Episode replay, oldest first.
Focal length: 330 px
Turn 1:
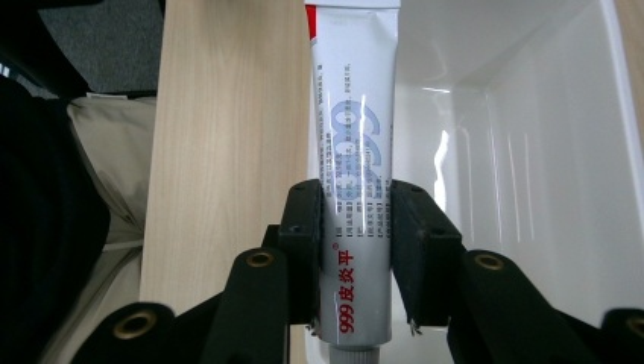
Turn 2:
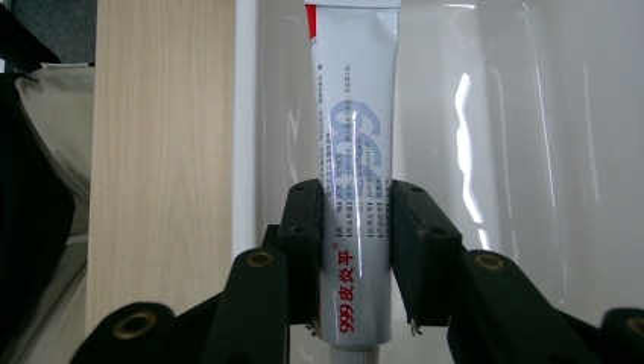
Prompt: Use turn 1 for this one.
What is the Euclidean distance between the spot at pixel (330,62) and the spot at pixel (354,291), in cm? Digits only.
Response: 6.3

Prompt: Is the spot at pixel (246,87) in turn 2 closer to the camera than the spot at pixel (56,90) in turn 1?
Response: Yes

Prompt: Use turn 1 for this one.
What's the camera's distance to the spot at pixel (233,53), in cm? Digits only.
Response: 33.9

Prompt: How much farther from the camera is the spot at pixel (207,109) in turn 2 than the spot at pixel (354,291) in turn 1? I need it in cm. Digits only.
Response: 15.7

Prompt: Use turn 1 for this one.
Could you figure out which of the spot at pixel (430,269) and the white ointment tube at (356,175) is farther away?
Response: white ointment tube at (356,175)

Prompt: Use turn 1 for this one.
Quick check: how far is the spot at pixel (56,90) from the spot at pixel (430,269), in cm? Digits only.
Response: 64.4

